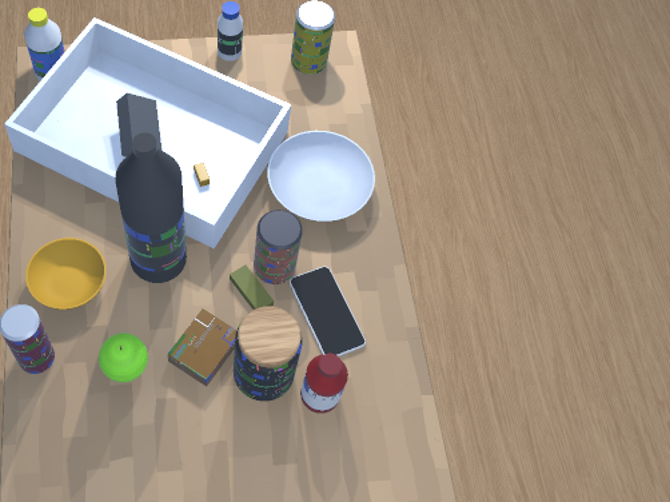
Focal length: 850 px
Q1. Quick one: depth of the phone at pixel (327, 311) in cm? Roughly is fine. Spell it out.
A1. One hundred twenty-nine centimetres

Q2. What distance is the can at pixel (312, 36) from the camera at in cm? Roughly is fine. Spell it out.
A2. One hundred forty-two centimetres

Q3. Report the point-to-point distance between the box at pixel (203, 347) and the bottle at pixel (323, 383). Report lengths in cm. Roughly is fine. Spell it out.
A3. Nineteen centimetres

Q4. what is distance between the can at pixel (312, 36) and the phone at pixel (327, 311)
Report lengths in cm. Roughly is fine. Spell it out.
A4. Forty-seven centimetres

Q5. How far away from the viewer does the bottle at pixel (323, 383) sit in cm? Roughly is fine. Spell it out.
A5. One hundred fourteen centimetres

